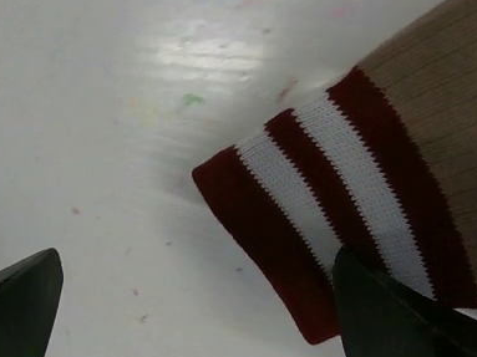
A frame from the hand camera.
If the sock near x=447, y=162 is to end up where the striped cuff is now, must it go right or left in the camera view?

Left

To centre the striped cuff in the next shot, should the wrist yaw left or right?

Right

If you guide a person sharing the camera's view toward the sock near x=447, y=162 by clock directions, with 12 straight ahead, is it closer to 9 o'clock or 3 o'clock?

3 o'clock

